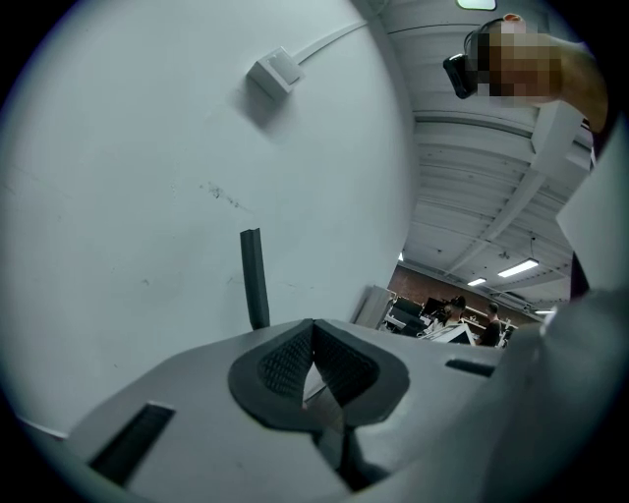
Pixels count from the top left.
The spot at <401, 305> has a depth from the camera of 3.03 metres.
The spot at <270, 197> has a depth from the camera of 0.31 metres.
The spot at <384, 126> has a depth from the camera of 0.60 metres.
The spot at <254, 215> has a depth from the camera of 0.29 metres.
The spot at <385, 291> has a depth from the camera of 0.92 metres.
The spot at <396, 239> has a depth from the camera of 1.36 metres.
